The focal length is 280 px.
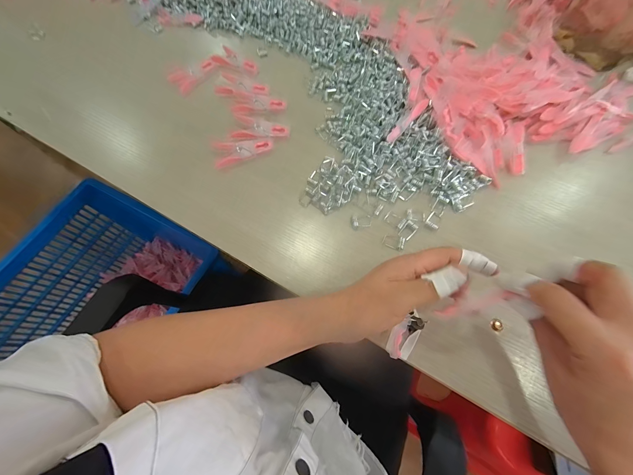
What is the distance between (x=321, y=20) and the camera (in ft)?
1.456

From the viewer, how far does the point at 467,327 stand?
10.67 inches

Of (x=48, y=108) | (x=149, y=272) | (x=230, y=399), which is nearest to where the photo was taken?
(x=230, y=399)

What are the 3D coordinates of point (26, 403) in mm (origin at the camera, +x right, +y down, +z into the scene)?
(-192, 110, 183)

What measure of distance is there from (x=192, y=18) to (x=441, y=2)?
1.411ft

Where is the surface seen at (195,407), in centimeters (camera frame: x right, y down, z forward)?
(-8.6, 12.1, 19.6)

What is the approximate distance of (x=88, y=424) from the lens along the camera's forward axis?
0.188 metres

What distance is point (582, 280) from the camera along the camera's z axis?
0.181 m

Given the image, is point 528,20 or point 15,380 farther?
point 528,20

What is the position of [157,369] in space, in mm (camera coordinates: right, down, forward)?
(-130, 107, 225)

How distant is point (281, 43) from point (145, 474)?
1.740 feet

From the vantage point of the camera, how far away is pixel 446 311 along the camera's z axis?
0.226 metres

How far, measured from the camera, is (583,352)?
0.538 feet

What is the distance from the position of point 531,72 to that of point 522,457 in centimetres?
58.9

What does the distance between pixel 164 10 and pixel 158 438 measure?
24.68 inches

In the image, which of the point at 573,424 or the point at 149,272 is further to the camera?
the point at 149,272

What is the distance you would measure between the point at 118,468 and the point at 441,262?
0.814 ft

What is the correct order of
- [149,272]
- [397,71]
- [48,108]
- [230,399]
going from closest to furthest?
[230,399]
[397,71]
[48,108]
[149,272]

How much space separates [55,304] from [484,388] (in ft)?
3.668

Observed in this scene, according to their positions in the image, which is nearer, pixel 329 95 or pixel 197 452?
pixel 197 452

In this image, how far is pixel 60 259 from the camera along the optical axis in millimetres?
788

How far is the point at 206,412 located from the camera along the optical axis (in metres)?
0.199

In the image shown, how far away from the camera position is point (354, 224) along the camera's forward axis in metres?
0.316
